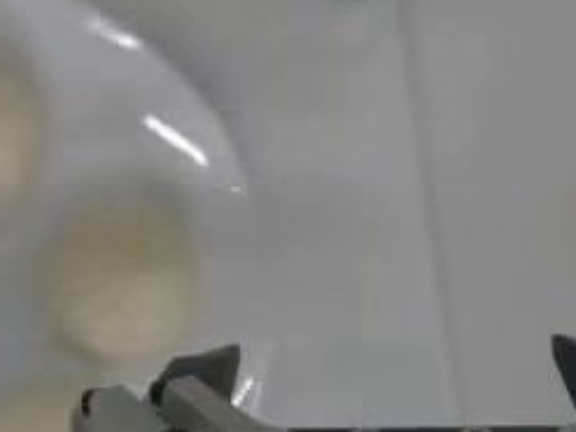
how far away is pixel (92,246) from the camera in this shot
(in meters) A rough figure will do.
0.41 meters
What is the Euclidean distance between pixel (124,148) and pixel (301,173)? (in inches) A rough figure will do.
5 inches
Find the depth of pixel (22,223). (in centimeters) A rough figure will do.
39 centimeters
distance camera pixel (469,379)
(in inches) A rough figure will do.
21 inches
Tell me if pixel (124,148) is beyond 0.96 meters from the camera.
No
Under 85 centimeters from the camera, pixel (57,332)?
Yes
